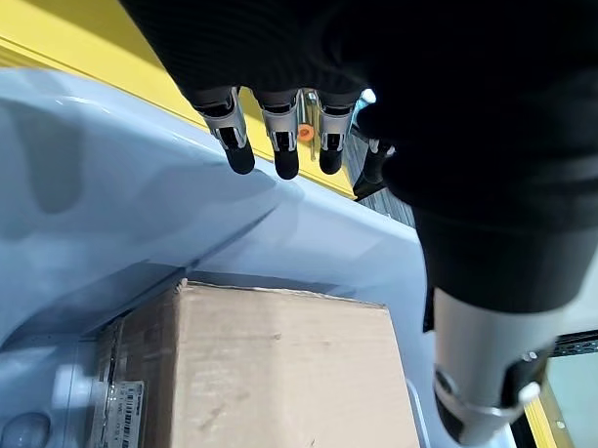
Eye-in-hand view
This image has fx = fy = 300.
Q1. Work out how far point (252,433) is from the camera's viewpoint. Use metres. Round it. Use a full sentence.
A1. The depth of point (252,433) is 0.20 metres.

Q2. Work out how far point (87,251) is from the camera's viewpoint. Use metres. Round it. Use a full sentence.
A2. The depth of point (87,251) is 0.18 metres.

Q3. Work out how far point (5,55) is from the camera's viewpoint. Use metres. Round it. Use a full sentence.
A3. The depth of point (5,55) is 0.34 metres.

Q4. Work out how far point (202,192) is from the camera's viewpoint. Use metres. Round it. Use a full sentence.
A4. The depth of point (202,192) is 0.16 metres.

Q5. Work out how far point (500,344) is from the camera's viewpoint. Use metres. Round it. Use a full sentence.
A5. The depth of point (500,344) is 0.06 metres.

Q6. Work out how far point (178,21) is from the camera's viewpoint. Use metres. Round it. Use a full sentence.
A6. The depth of point (178,21) is 0.07 metres.

